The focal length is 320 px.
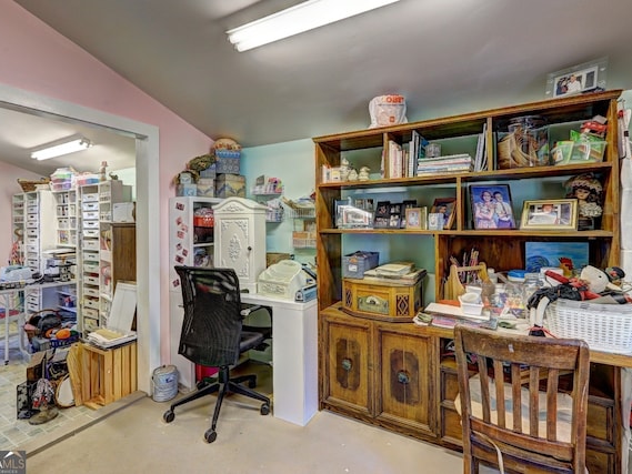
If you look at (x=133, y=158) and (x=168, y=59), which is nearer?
(x=168, y=59)

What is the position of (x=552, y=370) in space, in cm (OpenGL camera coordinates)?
(82, -46, -113)

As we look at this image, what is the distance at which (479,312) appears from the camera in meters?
1.79

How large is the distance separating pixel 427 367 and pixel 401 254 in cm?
84

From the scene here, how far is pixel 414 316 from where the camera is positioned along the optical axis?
6.72ft

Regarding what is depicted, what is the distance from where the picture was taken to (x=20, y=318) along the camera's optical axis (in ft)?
11.5

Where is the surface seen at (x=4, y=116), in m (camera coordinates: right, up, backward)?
(-3.04, 1.18, -3.13)

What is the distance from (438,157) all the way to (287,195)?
4.54 feet

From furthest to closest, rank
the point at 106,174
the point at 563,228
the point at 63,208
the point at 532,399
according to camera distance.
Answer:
1. the point at 63,208
2. the point at 106,174
3. the point at 563,228
4. the point at 532,399

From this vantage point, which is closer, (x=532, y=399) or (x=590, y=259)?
(x=532, y=399)

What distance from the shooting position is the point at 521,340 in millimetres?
1130

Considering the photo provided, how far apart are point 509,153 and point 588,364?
118 centimetres

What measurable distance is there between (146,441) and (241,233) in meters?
1.50

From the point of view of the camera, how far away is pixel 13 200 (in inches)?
184

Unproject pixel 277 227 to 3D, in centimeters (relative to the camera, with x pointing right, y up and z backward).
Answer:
(-37, 9, -304)

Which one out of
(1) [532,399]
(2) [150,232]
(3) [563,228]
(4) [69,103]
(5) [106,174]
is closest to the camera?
(1) [532,399]

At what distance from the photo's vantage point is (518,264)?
2097 millimetres

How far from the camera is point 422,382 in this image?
1.97 m

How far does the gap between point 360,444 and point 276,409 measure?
2.03 feet

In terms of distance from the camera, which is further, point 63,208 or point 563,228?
point 63,208

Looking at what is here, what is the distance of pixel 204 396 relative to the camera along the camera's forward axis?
251cm

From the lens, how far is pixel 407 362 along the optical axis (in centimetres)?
202

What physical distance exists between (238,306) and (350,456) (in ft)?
3.60
